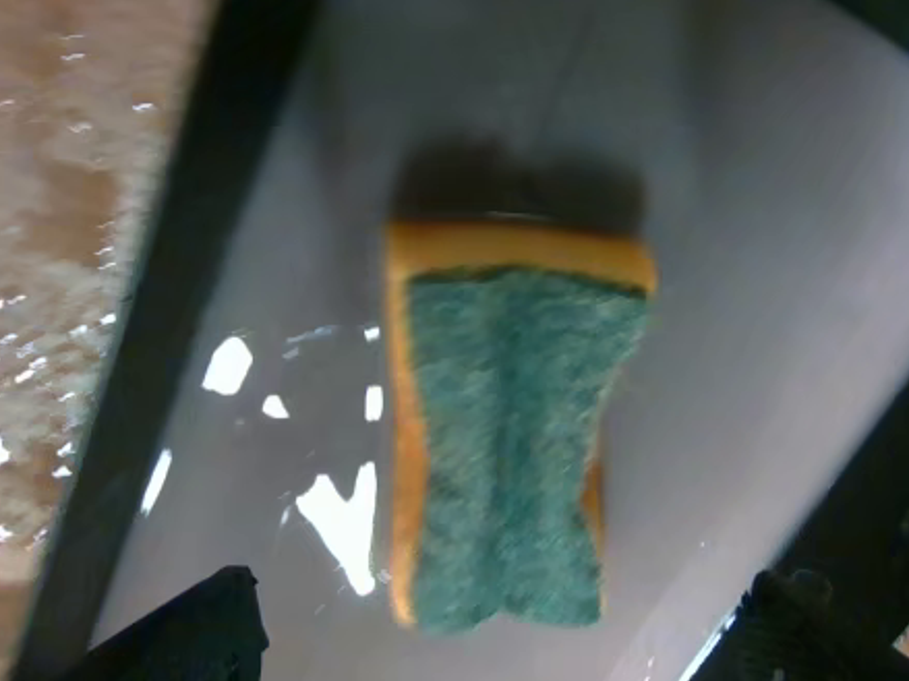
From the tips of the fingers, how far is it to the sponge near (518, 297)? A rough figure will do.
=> 6 centimetres
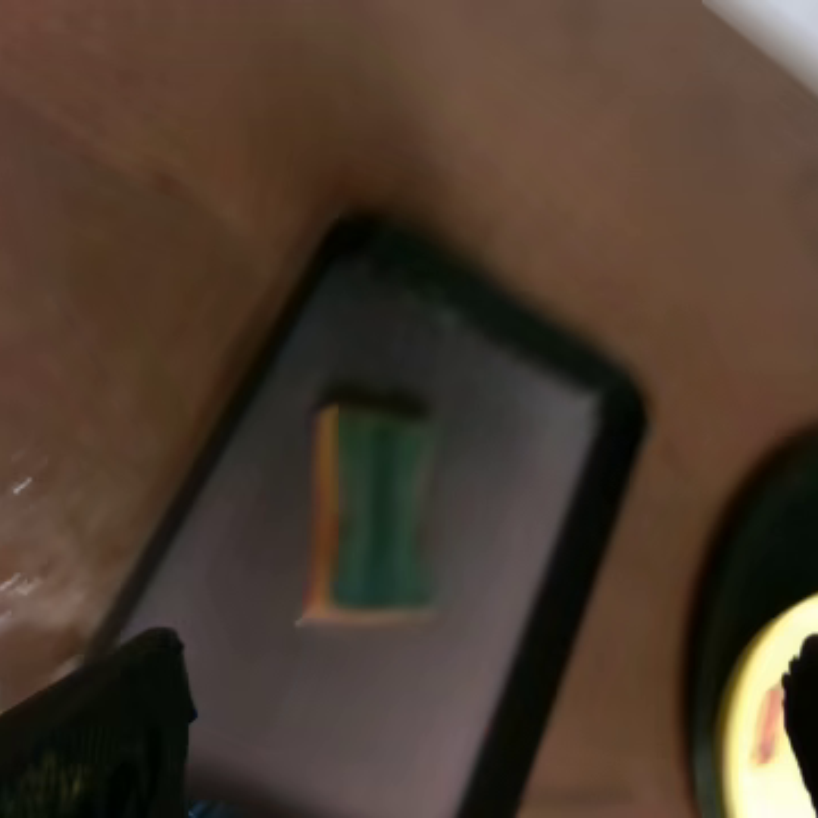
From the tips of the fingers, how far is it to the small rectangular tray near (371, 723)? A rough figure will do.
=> 26 centimetres
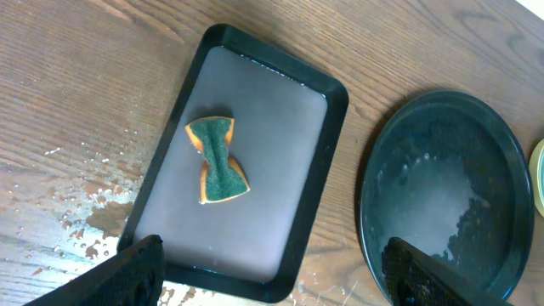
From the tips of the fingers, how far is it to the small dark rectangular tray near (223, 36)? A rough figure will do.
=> 28 centimetres
